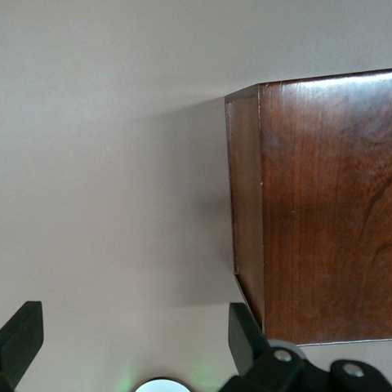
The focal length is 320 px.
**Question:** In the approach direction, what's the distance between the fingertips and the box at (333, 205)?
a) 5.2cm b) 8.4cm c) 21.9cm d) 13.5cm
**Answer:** c) 21.9cm

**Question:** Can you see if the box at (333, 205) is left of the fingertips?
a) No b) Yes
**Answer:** a) No

